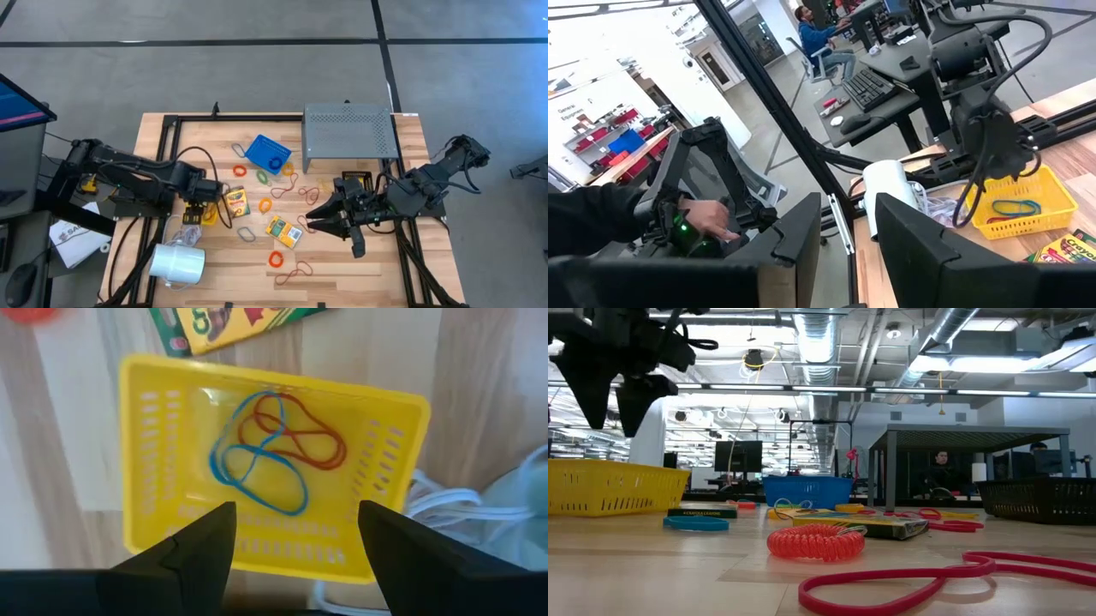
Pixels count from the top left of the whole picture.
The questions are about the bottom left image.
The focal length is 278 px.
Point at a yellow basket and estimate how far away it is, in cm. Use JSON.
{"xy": [155, 479], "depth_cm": 17.3}
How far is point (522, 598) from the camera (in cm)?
4.4
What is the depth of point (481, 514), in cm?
15.1
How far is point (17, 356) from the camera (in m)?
0.183
